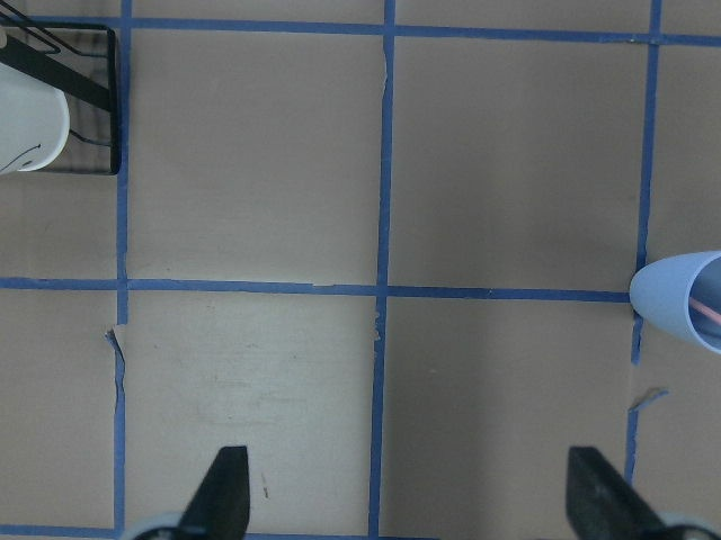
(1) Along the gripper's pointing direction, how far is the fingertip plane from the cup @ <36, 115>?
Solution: Still 22.2 cm.
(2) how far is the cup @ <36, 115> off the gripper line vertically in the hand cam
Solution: Moving 14.4 cm up aligns it.
